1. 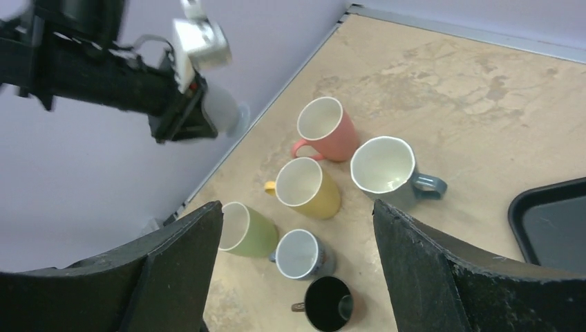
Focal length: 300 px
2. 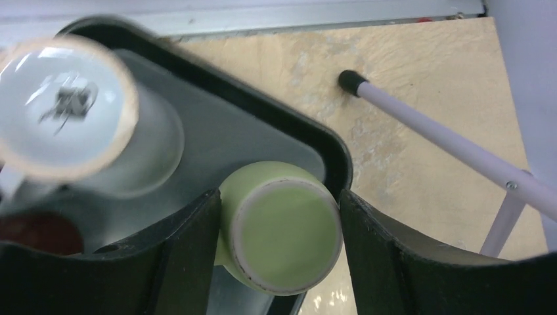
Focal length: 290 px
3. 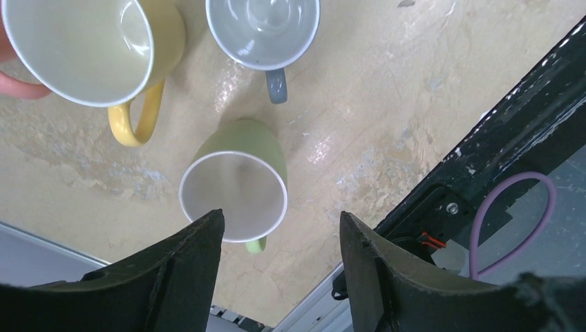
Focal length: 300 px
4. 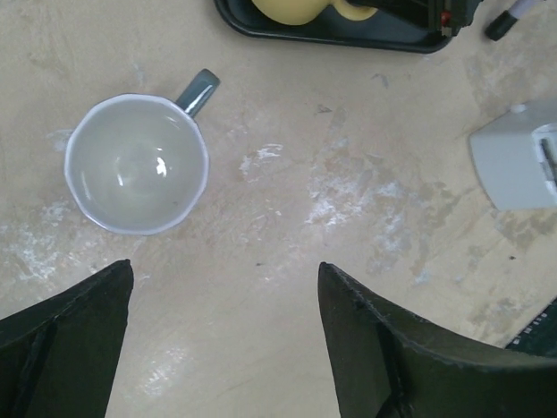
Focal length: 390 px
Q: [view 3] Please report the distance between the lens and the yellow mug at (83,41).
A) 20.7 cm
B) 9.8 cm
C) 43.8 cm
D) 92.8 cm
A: A
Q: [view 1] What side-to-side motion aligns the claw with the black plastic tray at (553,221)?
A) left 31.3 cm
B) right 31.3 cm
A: B
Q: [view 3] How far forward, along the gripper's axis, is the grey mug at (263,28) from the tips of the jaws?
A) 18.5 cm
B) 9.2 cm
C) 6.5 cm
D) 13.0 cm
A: A
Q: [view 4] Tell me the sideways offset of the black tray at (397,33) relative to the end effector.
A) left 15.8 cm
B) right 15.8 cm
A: B
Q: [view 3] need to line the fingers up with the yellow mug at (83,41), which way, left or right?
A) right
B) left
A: B
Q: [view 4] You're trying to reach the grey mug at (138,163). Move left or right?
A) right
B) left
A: B
